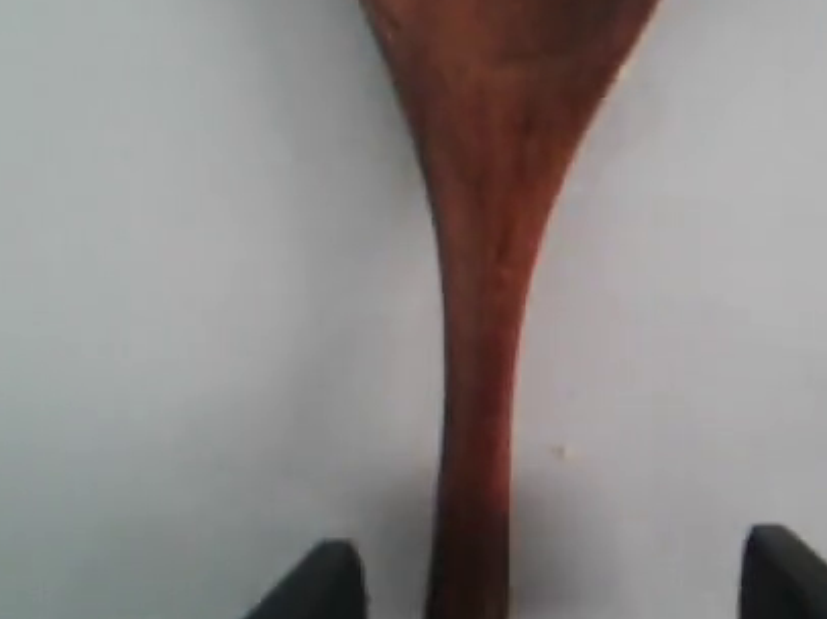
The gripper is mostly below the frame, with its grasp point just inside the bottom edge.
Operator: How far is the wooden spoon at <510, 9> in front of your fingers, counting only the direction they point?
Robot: About 0.012 m
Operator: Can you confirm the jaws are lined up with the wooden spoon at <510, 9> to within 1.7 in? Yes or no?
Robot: No
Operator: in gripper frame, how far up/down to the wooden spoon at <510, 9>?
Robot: Up: 0.068 m
